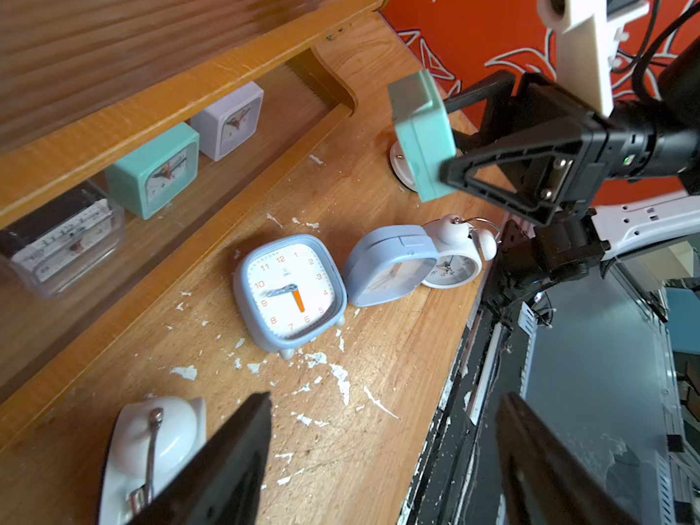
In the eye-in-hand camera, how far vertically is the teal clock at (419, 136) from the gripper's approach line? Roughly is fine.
Up by 39 millimetres.
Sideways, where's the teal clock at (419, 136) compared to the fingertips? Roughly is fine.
Right by 24 millimetres.
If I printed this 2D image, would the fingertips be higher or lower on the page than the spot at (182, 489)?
Higher.
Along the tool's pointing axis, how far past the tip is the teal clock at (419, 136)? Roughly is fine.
141 millimetres.
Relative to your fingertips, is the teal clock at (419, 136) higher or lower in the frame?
Higher.
